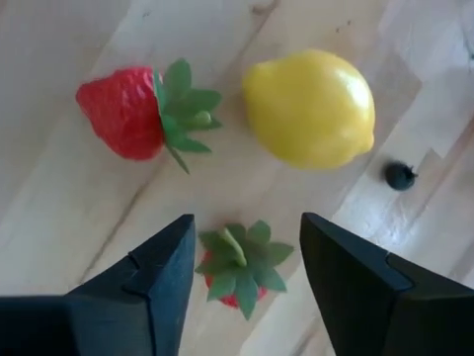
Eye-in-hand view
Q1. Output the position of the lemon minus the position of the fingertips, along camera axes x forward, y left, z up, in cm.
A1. (-0.1, -1.9, 4.2)

